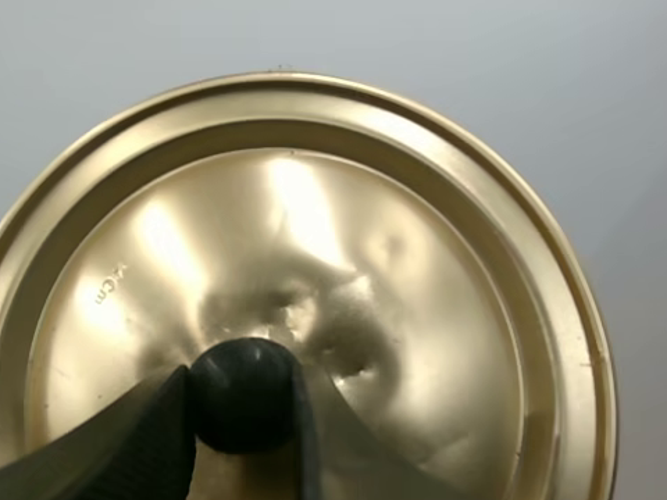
Measured from the camera, the point at (x=598, y=254) is 544mm away.
The camera sees the point at (x=177, y=60) at a depth of 453mm.
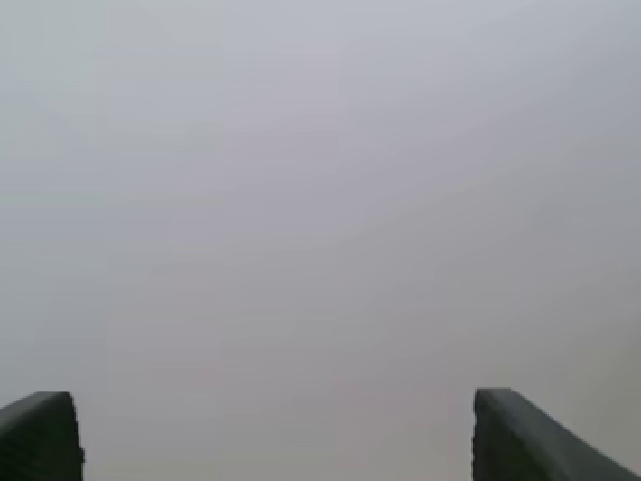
Measured from the camera, the point at (x=640, y=377) is 565mm away.
The camera sees the point at (x=434, y=4) at a depth of 562mm.
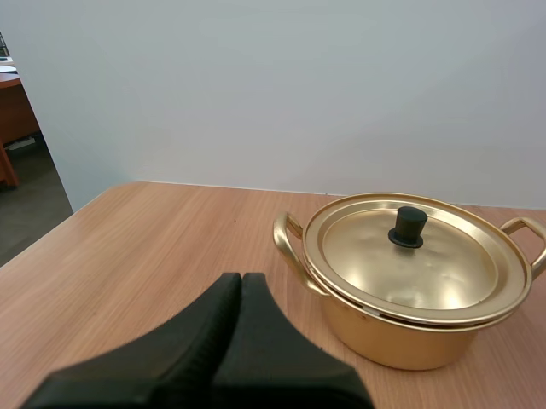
Measured from the camera, the point at (x=507, y=101) is 400mm away.
The camera sees the point at (x=120, y=136) at a depth of 511mm.
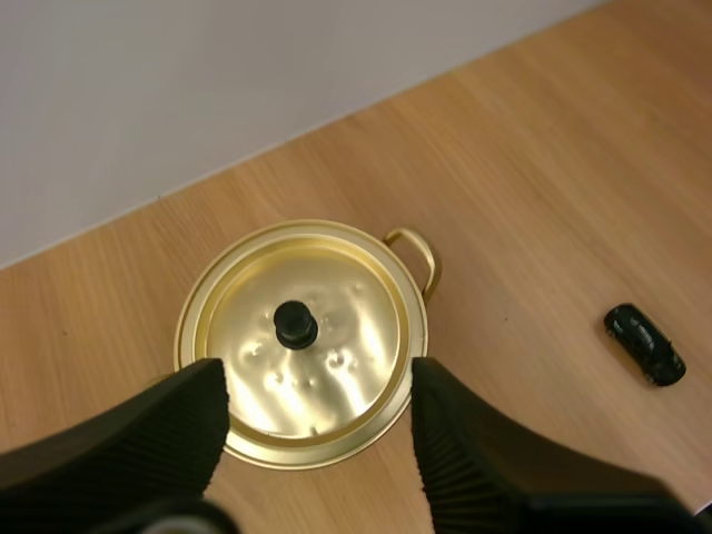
Measured from the camera, the point at (x=39, y=304) is 387mm away.
The camera sees the point at (x=239, y=384) at a depth of 280mm.
